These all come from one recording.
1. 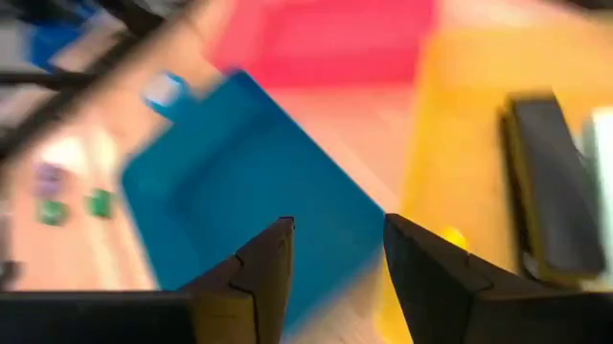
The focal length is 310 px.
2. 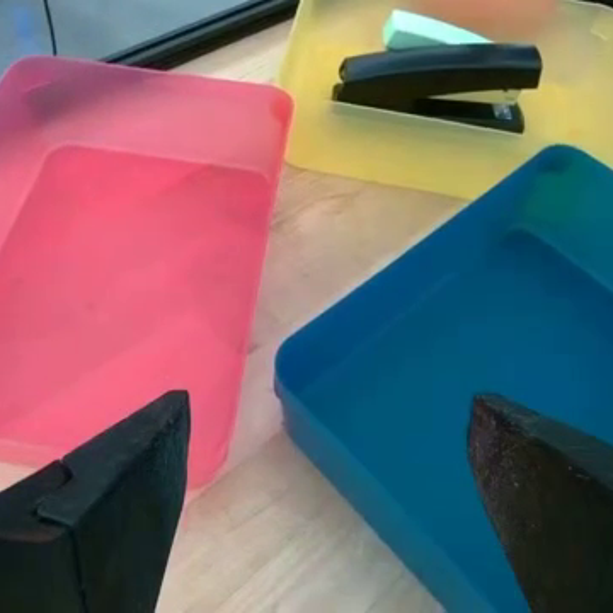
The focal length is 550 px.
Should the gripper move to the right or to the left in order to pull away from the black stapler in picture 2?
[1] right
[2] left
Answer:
2
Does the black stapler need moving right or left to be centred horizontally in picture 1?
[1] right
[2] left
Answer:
2
